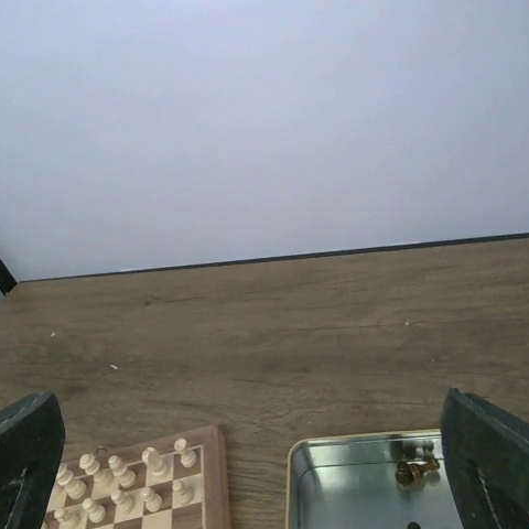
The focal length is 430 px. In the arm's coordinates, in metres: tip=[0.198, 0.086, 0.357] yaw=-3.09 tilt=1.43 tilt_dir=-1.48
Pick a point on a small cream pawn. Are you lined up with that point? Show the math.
Small cream pawn: pixel (126, 476)
Spot straight below the gripper: below the image
Offset right in the image ≈ -0.221 m
Offset up in the image ≈ 0.194 m
Image right, in the arm's axes = (cos(yaw), sin(yaw)) = (cos(-3.09), sin(-3.09)) = (-0.999, -0.052)
Image up, in the arm's axes = (-sin(yaw), cos(yaw)) = (0.052, -0.999)
Move = offset right * image right + offset up * image up = -0.221 * (-0.999, -0.052) + 0.194 * (0.052, -0.999) = (0.231, -0.182) m
New position = tip + move = (0.198, 0.086) + (0.231, -0.182) = (0.429, -0.096) m
Distance to move = sqrt(0.231^2 + (-0.182)^2) = 0.294 m
Lined up (within 0.02 m)? 0.294 >= 0.02, so no
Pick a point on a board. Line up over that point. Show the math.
Board: pixel (206, 511)
Spot straight below the gripper: below the image
Offset right in the image ≈ -0.128 m
Offset up in the image ≈ 0.149 m
Image right, in the arm's axes = (cos(yaw), sin(yaw)) = (cos(-3.09), sin(-3.09)) = (-0.999, -0.052)
Image up, in the arm's axes = (-sin(yaw), cos(yaw)) = (0.052, -0.999)
Move = offset right * image right + offset up * image up = -0.128 * (-0.999, -0.052) + 0.149 * (0.052, -0.999) = (0.136, -0.142) m
New position = tip + move = (0.198, 0.086) + (0.136, -0.142) = (0.334, -0.056) m
Distance to move = sqrt(0.136^2 + (-0.142)^2) = 0.197 m
Lined up before moving (within 0.02 m)? 0.197 >= 0.02, so no
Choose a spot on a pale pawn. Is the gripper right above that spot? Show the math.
Pale pawn: pixel (182, 449)
Spot straight below the gripper: below the image
Offset right in the image ≈ -0.156 m
Offset up in the image ≈ 0.210 m
Image right, in the arm's axes = (cos(yaw), sin(yaw)) = (cos(-3.09), sin(-3.09)) = (-0.999, -0.052)
Image up, in the arm's axes = (-sin(yaw), cos(yaw)) = (0.052, -0.999)
Move = offset right * image right + offset up * image up = -0.156 * (-0.999, -0.052) + 0.210 * (0.052, -0.999) = (0.167, -0.202) m
New position = tip + move = (0.198, 0.086) + (0.167, -0.202) = (0.365, -0.116) m
Distance to move = sqrt(0.167^2 + (-0.202)^2) = 0.262 m
Lined up (within 0.02 m)? 0.262 >= 0.02, so no
